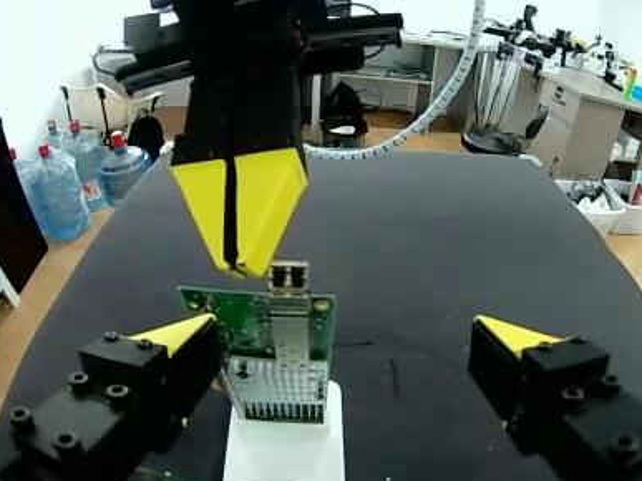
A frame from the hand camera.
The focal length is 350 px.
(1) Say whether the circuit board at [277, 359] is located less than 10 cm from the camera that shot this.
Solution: no
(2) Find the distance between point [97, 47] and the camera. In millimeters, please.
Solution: 1964 mm
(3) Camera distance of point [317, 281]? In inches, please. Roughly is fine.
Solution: 14 in
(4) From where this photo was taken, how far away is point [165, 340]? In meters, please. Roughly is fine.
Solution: 0.09 m
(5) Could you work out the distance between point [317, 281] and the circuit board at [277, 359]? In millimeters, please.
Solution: 186 mm
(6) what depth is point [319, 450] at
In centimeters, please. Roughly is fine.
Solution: 21 cm
